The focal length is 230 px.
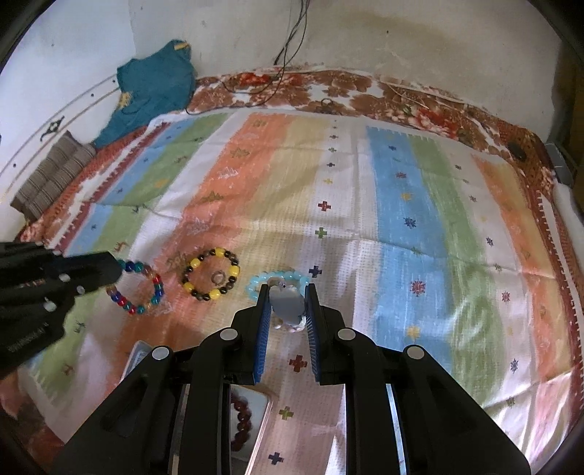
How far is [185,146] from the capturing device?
1.562 ft

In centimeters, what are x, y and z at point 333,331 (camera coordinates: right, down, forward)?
(1.6, 3.5, 8.1)

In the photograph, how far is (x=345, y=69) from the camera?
65.6 centimetres

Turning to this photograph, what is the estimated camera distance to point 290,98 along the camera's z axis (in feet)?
2.029

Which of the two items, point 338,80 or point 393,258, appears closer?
point 393,258

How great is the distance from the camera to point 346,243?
29.4 centimetres

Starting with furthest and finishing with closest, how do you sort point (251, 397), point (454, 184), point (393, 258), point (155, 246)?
1. point (454, 184)
2. point (155, 246)
3. point (393, 258)
4. point (251, 397)

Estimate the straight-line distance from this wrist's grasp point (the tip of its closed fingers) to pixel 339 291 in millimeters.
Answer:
144

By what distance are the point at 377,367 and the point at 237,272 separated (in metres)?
0.242

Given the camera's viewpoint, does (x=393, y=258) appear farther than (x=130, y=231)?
No

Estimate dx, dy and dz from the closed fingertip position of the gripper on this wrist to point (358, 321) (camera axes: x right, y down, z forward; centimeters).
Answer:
(7.6, 5.7, 10.7)

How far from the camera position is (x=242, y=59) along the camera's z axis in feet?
2.332

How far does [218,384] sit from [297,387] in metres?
0.185

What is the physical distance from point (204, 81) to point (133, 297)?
3.003 ft

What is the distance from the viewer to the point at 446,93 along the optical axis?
0.582 metres

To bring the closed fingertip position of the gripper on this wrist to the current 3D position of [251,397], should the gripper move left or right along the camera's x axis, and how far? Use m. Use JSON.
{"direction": "left", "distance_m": 0.042}

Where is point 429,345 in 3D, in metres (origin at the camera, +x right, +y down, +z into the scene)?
(0.166, 0.129, 0.211)

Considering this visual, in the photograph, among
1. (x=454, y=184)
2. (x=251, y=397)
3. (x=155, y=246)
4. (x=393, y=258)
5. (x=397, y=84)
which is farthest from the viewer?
(x=397, y=84)

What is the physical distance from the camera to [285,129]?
49.7cm

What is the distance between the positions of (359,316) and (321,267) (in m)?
0.079

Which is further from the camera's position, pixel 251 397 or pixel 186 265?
pixel 186 265

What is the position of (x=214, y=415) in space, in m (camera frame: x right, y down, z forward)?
(-0.019, 0.044, 0.041)

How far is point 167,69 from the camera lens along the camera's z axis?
2.180 feet

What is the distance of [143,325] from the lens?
0.750ft

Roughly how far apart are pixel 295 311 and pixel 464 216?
1.300ft

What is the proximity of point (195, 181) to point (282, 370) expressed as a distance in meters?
0.355

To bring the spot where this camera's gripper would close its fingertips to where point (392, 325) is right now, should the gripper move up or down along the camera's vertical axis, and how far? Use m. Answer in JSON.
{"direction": "down", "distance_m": 0.066}
